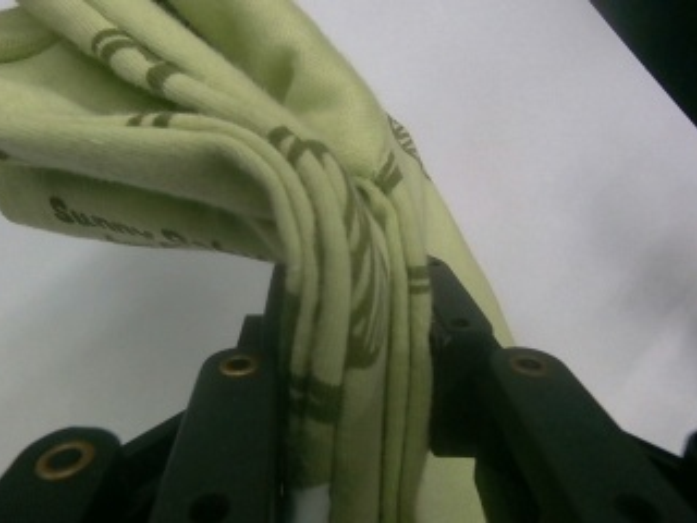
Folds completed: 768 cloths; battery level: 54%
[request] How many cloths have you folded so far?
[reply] 768 cloths
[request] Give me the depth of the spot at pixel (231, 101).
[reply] 7.1 centimetres
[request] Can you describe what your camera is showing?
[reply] My dark gripper fingers are holding a bunched-up, light green cloth with dark printed markings above a pale surface.
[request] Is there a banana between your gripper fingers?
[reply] No, there isn't.
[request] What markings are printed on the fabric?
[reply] Dark stripes and lettering
